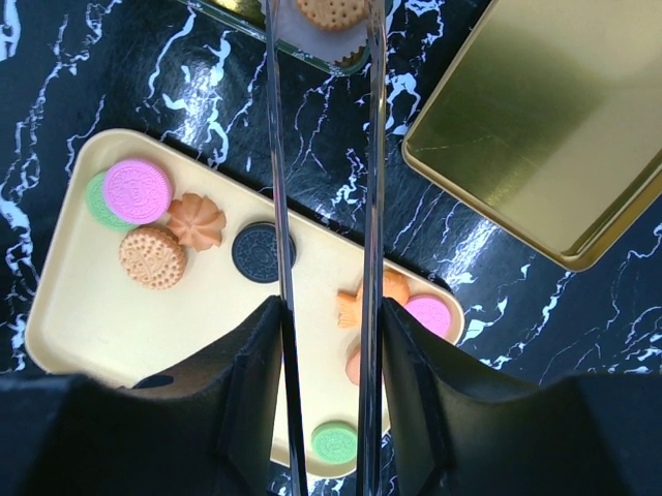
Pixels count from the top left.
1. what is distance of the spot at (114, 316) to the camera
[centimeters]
32.5 cm
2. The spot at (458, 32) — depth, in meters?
0.255 m
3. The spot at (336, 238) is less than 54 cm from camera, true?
yes
